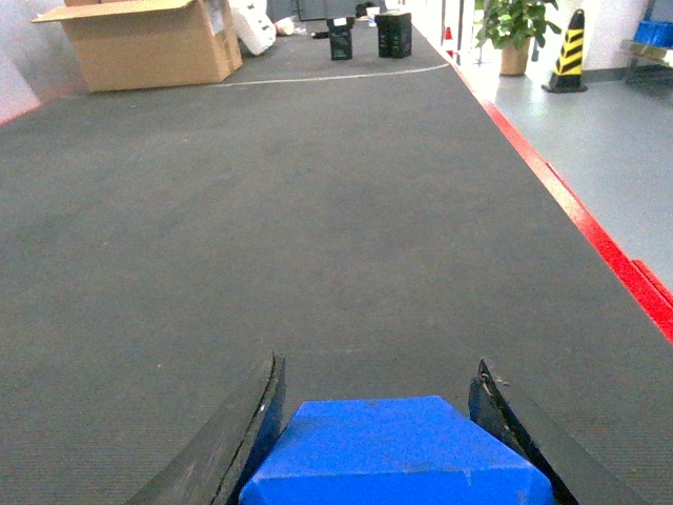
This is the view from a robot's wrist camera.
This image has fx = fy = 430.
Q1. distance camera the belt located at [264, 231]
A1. Around 0.578m.

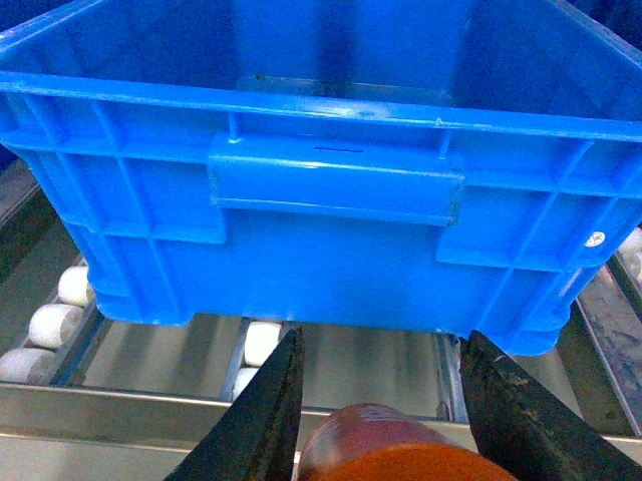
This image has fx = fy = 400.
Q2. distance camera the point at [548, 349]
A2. Around 0.252m.

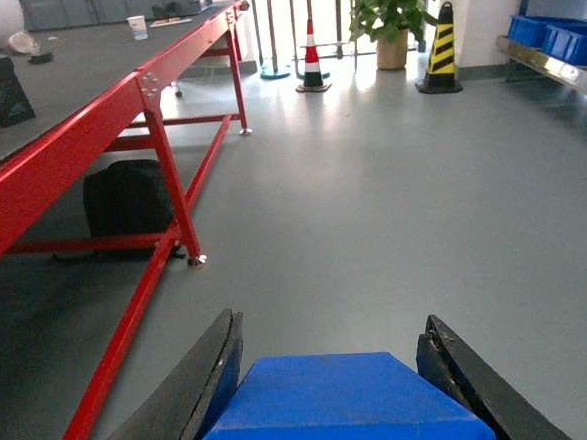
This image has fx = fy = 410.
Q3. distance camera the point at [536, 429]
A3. Around 0.063m.

